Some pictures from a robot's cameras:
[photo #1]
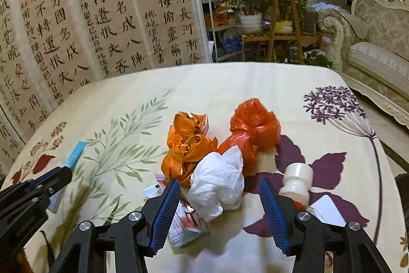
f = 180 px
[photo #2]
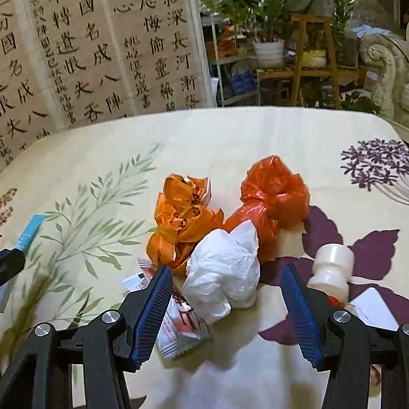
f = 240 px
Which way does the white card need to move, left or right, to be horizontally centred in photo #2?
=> Left.
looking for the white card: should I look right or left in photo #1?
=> Right.
